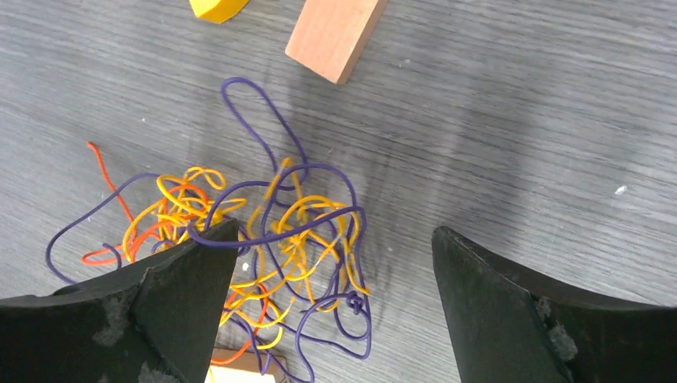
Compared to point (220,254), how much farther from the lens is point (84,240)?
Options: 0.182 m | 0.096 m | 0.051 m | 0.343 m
0.096 m
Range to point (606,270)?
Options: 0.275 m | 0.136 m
0.136 m
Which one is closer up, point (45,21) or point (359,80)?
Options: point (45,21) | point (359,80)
point (359,80)
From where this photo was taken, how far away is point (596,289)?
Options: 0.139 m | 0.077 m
0.139 m
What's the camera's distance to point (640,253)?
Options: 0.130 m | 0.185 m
0.130 m
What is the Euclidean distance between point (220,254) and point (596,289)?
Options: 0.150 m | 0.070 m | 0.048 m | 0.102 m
0.150 m
